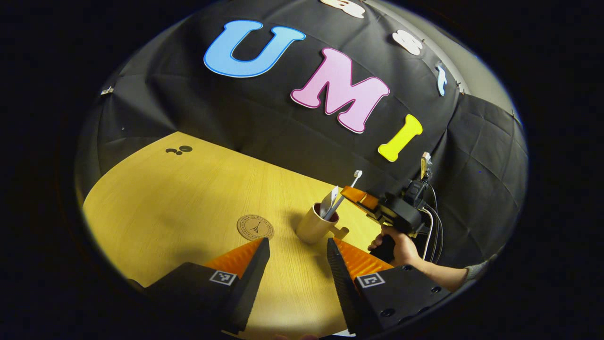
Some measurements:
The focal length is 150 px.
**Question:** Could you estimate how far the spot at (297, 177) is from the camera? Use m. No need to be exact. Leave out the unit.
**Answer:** 0.69

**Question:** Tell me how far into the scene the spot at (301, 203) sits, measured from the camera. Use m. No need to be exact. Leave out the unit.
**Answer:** 0.52

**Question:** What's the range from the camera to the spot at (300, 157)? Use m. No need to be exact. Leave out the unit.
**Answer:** 0.67

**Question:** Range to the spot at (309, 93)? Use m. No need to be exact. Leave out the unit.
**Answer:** 0.48

